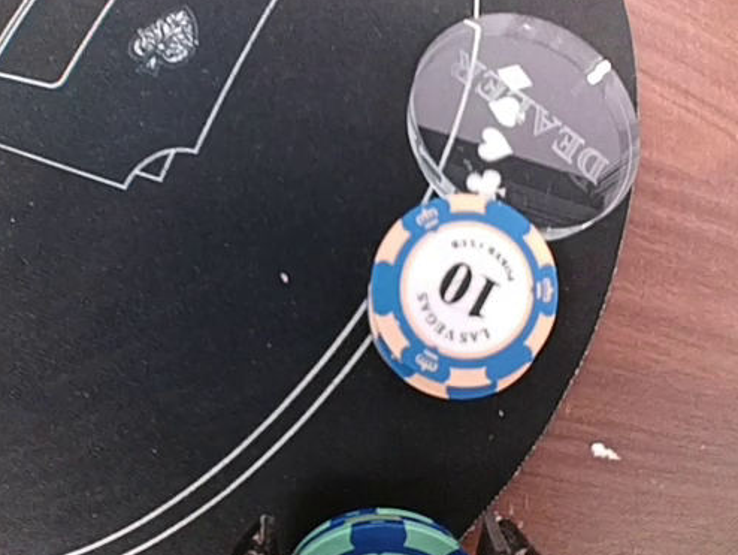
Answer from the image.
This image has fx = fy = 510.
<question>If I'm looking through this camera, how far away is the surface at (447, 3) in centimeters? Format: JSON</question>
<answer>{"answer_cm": 12.8}</answer>
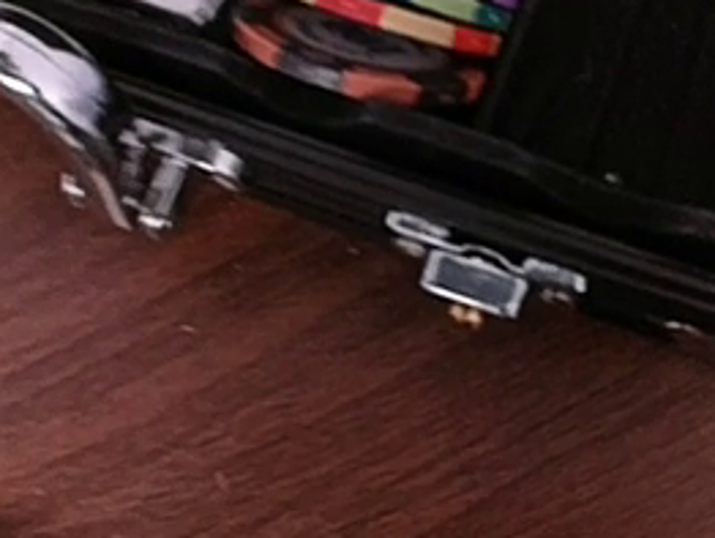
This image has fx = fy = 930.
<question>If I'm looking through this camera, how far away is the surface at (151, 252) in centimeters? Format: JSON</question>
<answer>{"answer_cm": 16.0}</answer>
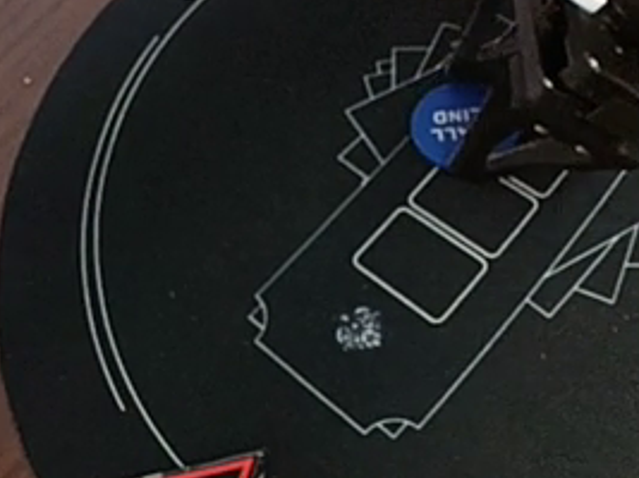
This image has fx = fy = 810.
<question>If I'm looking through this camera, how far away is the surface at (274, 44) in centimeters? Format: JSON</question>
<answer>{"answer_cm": 39.5}</answer>
